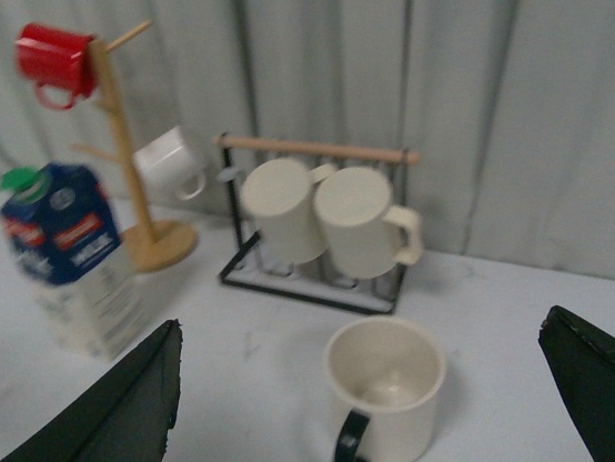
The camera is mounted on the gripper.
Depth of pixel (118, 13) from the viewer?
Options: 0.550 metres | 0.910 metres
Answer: 0.550 metres
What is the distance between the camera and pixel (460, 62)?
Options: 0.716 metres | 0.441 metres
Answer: 0.441 metres
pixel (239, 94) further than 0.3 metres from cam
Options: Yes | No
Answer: Yes
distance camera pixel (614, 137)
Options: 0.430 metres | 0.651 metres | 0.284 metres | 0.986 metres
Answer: 0.430 metres
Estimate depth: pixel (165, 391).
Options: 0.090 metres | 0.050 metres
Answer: 0.090 metres
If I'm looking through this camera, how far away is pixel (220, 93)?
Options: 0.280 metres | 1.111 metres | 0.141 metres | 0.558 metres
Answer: 0.558 metres
